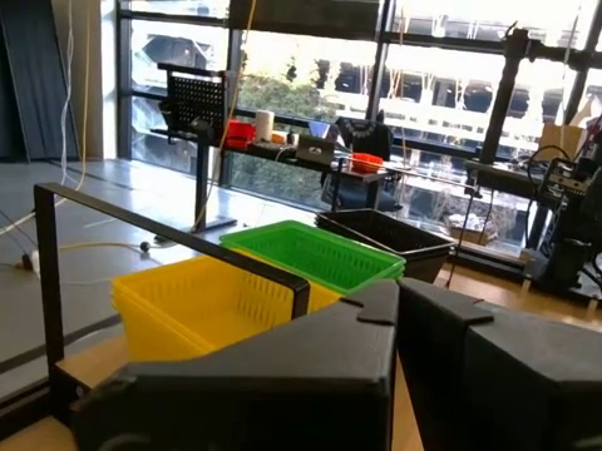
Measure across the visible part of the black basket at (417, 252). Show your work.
Actual size ≈ 18.2 cm
Edges: (319, 214), (442, 264)
Size in the image = sqrt((442 - 319)^2 + (264 - 214)^2) = 133 px
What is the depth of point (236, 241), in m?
0.425
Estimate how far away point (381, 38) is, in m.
2.991
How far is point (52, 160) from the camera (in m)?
3.709
